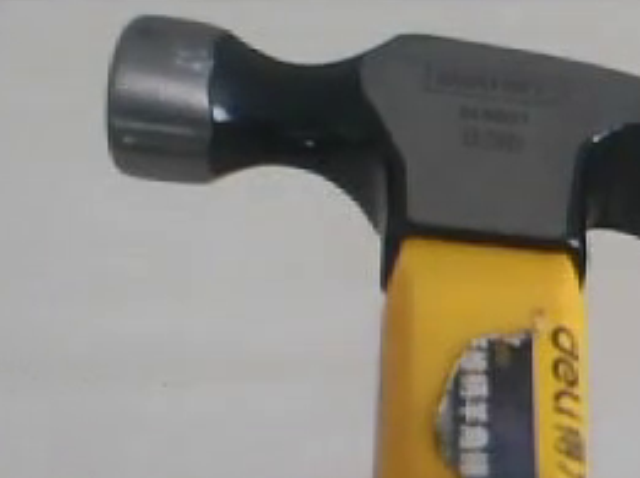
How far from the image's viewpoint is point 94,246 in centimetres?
32.2

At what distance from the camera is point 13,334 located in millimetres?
317

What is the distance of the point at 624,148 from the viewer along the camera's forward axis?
0.136 metres

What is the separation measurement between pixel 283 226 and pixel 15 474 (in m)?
0.089

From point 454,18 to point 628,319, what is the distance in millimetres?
96

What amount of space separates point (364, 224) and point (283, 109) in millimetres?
178

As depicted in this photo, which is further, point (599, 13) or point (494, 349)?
point (599, 13)

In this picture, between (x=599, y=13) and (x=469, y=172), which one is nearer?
(x=469, y=172)

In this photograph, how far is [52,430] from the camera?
310 mm

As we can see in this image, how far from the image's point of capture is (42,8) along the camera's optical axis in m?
0.341

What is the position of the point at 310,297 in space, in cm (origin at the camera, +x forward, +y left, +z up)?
(31.3, 0.2, -1.5)

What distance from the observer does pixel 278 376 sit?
0.308 metres

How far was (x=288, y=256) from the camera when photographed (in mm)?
316

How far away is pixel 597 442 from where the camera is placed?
296 mm

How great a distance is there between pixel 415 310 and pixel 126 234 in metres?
0.217

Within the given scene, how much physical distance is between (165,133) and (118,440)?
182 millimetres

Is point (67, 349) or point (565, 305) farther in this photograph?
point (67, 349)

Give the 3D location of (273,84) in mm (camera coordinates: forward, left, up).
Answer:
(140, 5, 18)

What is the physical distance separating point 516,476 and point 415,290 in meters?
0.022

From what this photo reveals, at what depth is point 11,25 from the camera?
1.119 feet

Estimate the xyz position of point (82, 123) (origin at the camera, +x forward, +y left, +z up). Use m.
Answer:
(0.331, 0.062, 0.030)
